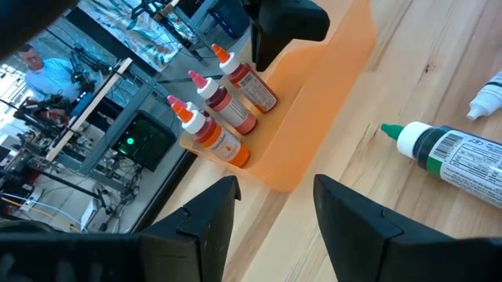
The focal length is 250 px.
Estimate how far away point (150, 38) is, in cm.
396.5
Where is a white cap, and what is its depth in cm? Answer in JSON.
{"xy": [416, 128], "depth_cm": 18.6}
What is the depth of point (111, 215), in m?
2.714
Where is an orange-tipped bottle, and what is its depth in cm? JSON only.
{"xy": [212, 134], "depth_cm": 30.5}
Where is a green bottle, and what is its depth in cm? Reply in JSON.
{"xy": [460, 157], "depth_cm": 15.4}
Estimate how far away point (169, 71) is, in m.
4.102
